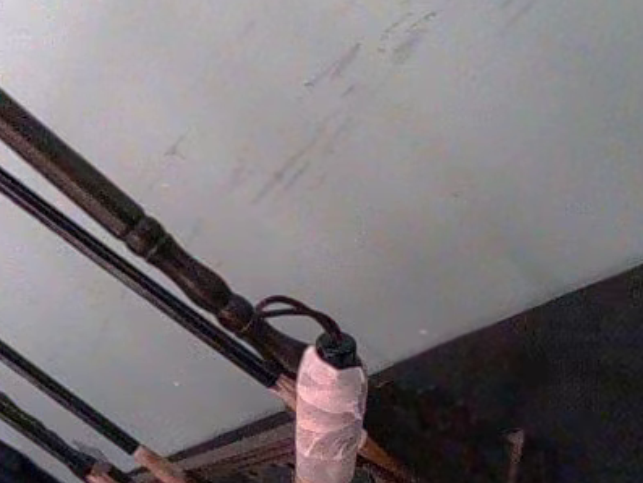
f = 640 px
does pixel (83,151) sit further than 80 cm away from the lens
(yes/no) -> No.
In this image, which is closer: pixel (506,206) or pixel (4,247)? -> Pixel (506,206).
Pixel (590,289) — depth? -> 35.3 cm.
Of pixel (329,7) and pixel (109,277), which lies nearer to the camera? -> Pixel (329,7).
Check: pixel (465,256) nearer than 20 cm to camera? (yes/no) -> No.
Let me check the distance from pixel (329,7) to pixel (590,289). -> 20.2 cm.
